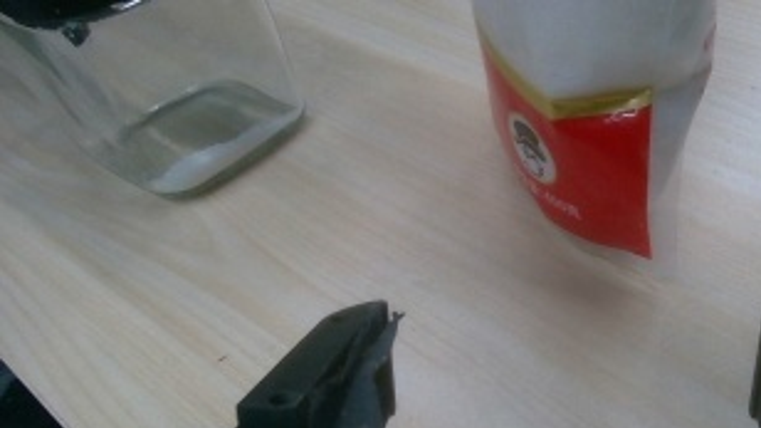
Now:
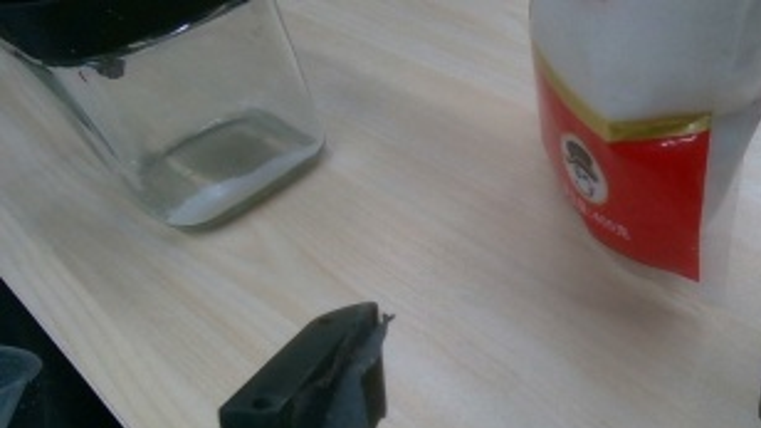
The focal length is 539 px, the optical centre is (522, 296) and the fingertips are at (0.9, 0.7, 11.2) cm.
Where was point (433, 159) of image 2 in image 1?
[387, 144]
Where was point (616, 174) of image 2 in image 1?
[562, 152]
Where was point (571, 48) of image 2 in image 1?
[511, 26]
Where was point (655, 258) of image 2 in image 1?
[606, 237]
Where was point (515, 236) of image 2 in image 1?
[469, 220]
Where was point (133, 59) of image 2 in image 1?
[106, 23]
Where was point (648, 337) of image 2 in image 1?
[603, 316]
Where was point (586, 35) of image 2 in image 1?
[524, 13]
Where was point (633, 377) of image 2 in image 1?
[588, 356]
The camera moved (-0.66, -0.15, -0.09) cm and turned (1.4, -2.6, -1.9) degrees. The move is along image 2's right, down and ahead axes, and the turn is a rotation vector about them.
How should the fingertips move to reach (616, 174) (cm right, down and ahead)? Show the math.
Same point in image 1: (562, 152)
Lens distortion: small
Without the rotation = (562, 152) rotated by (-1.4, 2.6, 1.9) degrees = (591, 167)
Parallax in x = 591 - 616 = -25 px
Pixels from centre = 591 - 522 = 69 px
Depth = (focal length · move right - pixels from centre · move ahead) / parallax = (539 · (-0.66) - 69 · (-0.09)) / (-25) = (-355.74 - (-6.21)) / (-25) = -349.53 / (-25) = 14.0 cm
Right of the camera = (x - centre x) · depth / focal length = (616 - 522) · 14.0 / 539 = 2.4 cm
Down from the camera = (y - centre y) · depth / focal length = (174 - 296) · 14.0 / 539 = -3.2 cm
From the fingertips = (right, down, depth) - fingertips = (2.4, -3.2, 14.0) - (0.9, 0.7, 11.2) = (1.5, -3.9, 2.8) cm
If I closed now, would that point be between the fingertips? no
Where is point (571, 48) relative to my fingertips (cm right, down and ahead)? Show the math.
Same point in image 1: (511, 26)
Lens distortion: small
Without the rotation = (511, 26) rotated by (-1.4, 2.6, 1.9) degrees = (544, 42)
Parallax in x = 544 - 571 = -27 px
Pixels from centre = 544 - 522 = 22 px
Depth = (focal length · move right - pixels from centre · move ahead) / parallax = (539 · (-0.66) - 22 · (-0.09)) / (-27) = (-355.74 - (-1.98)) / (-27) = -353.76 / (-27) = 13.1 cm
Right of the camera = (x - centre x) · depth / focal length = (571 - 522) · 13.1 / 539 = 1.2 cm
Down from the camera = (y - centre y) · depth / focal length = (48 - 296) · 13.1 / 539 = -6.0 cm
From the fingertips = (right, down, depth) - fingertips = (1.2, -6.0, 13.1) - (0.9, 0.7, 11.2) = (0.3, -6.7, 1.9) cm
If I closed now, would that point be between the fingertips? no
